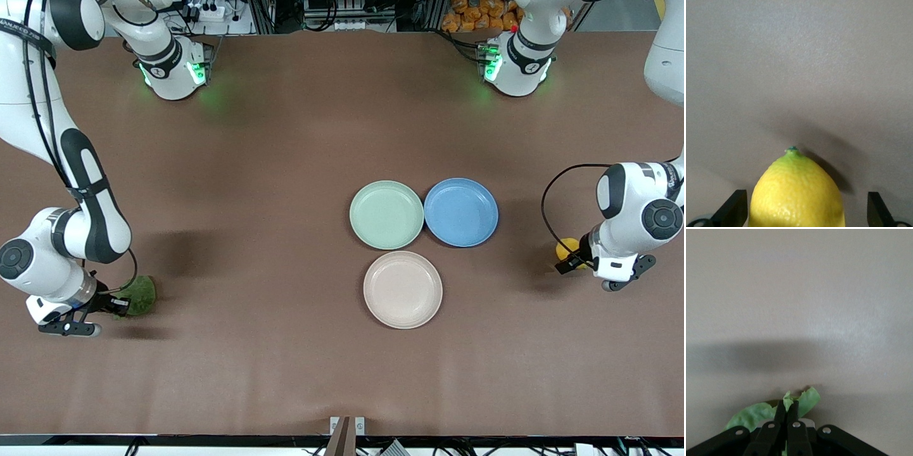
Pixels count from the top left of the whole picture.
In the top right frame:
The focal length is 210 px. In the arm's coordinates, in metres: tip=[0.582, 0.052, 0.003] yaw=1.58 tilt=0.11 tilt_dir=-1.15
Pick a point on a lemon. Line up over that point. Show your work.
Lemon: at (797, 208)
Where the gripper would land: (807, 202)
Offset right in the picture ~ 0.002 m
Offset up in the picture ~ 0.019 m (as if seen from straight overhead; perspective puts the point's pixel below the landing spot)
Picture right, in the arm's axes = (cos(yaw), sin(yaw)) = (cos(1.58), sin(1.58)) = (-0.009, 1.000)
Picture up, in the arm's axes = (-sin(yaw), cos(yaw)) = (-1.000, -0.009)
Move = offset right * picture right + offset up * picture up = 0.002 * (-0.009, 1.000) + 0.019 * (-1.000, -0.009) = (-0.019, 0.002) m
Goal = tip + move = (0.582, 0.052) + (-0.019, 0.002) = (0.563, 0.054) m
Length of the move = sqrt((-0.019)**2 + 0.002**2) = 0.019 m
Lined up before moving (within 0.02 m)? 0.019 < 0.02, so yes
